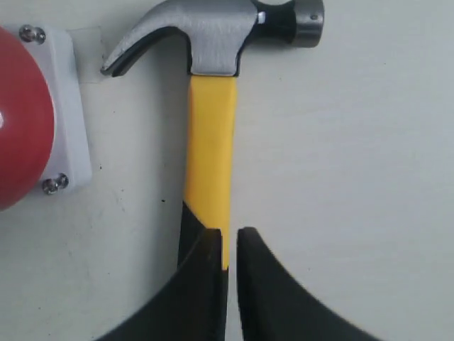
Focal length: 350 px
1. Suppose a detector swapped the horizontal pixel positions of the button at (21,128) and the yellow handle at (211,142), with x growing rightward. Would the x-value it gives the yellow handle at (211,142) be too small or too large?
Too small.
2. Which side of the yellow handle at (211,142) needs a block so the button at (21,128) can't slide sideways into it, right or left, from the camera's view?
Left.
